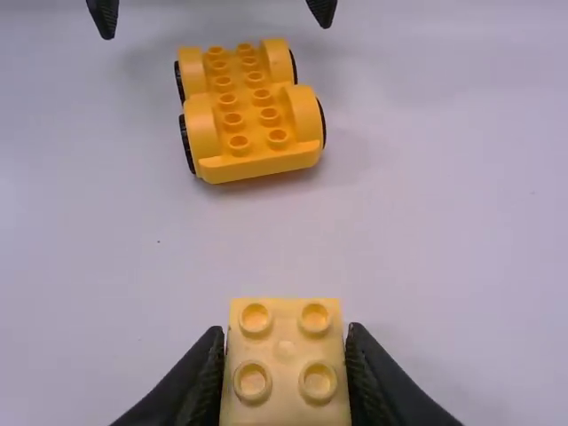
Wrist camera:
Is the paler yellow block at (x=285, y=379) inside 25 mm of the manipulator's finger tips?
Yep.
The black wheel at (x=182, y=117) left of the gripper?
Yep.
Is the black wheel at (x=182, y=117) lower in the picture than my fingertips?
Nope.
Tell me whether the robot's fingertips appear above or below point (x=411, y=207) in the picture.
Below.
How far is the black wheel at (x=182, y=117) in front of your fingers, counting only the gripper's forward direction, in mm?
78
